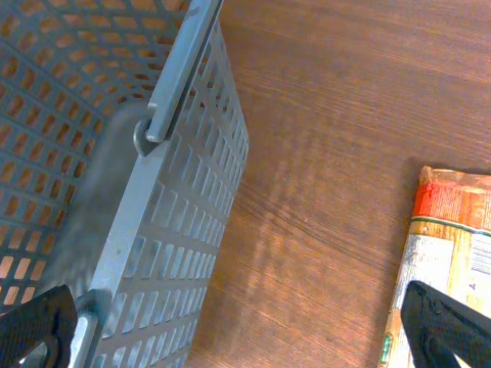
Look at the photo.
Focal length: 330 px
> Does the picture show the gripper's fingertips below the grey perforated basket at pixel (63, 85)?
yes
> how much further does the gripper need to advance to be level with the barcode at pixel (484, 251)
19.8 centimetres
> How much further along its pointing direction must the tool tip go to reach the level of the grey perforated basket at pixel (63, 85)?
33.8 centimetres
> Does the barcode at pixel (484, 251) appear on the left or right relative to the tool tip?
right
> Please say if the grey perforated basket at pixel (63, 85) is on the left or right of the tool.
left
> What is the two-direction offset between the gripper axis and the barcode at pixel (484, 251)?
right by 24.5 centimetres / down by 13.5 centimetres
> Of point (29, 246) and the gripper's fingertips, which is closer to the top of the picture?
point (29, 246)
